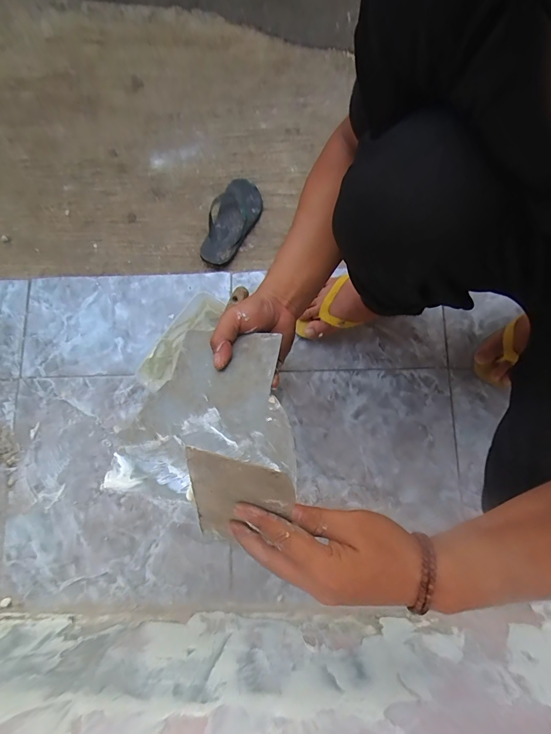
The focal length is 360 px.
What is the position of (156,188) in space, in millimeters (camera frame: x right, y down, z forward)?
(-262, -393, 795)

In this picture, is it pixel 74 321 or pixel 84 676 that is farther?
pixel 74 321

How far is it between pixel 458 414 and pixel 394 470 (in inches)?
5.94

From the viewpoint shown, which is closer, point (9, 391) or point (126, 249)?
point (9, 391)

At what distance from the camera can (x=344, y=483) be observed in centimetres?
62.6

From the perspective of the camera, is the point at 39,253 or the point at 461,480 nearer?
the point at 461,480

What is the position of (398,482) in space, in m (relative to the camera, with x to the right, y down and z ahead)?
(0.211, 0.197, 0.617)

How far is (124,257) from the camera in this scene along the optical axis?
0.768 metres

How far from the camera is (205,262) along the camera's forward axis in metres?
0.760

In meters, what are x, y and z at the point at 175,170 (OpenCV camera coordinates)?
(-0.225, -0.443, 0.815)

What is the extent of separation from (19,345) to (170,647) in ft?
1.901

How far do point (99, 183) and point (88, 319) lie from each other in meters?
0.321

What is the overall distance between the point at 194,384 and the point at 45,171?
2.348 feet

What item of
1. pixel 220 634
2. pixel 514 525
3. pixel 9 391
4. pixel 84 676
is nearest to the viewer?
pixel 514 525

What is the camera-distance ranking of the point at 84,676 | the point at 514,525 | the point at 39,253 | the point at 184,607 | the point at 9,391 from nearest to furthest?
the point at 514,525
the point at 84,676
the point at 184,607
the point at 9,391
the point at 39,253

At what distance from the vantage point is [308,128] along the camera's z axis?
84.2cm

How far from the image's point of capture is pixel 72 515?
634 millimetres

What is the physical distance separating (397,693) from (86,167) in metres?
1.043

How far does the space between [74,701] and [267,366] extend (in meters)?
0.438

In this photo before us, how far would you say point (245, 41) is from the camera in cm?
87.1

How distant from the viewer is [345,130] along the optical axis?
0.415 metres

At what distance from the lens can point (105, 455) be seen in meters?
0.643

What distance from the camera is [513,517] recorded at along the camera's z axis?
0.300m
